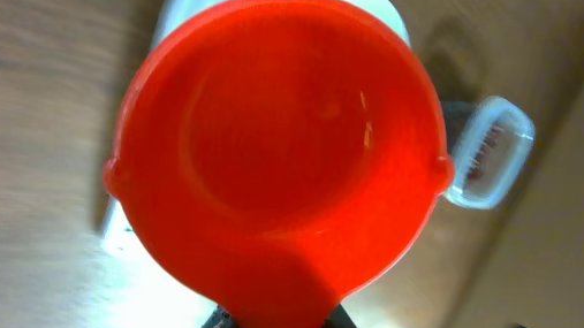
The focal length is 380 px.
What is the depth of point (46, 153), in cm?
20.0
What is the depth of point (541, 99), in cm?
63.6
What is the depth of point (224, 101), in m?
0.081
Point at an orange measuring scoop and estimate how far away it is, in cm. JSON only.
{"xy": [280, 168], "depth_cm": 8.6}
